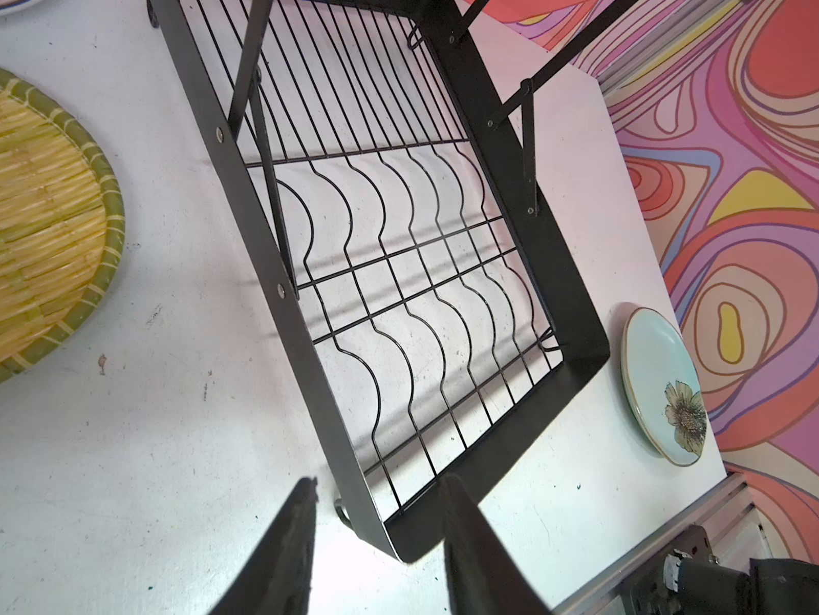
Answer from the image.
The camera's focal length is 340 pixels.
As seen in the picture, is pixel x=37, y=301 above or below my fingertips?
above
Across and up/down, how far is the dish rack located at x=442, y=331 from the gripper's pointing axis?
0.061 meters right, 0.074 meters down
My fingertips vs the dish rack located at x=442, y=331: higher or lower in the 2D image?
lower
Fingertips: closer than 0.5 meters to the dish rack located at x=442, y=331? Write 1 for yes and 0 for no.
1
